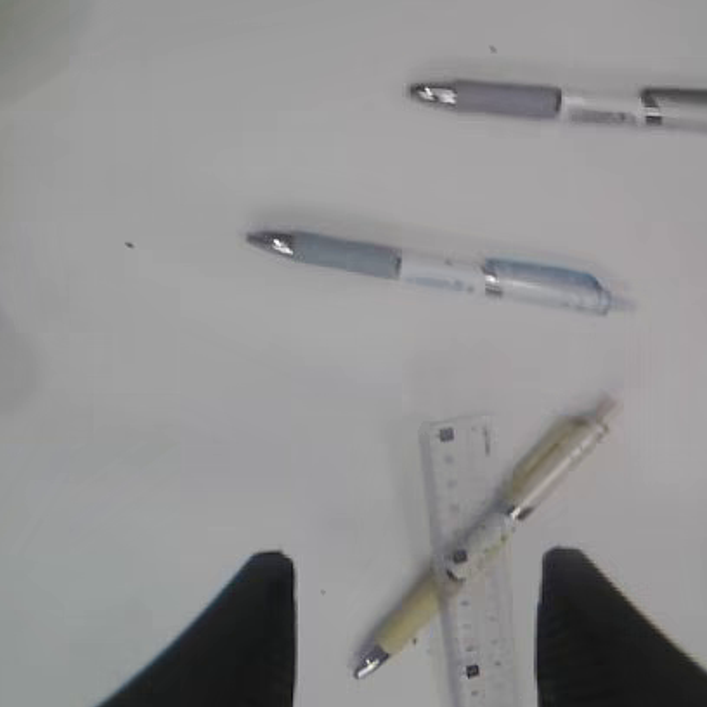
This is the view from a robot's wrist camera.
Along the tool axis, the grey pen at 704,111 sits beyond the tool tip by 23.9 cm.
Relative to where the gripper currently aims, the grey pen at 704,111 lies 11.0 cm right and 5.4 cm up.
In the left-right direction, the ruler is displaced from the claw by 1.8 cm right.
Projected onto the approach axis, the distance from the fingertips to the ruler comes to 18.9 cm.
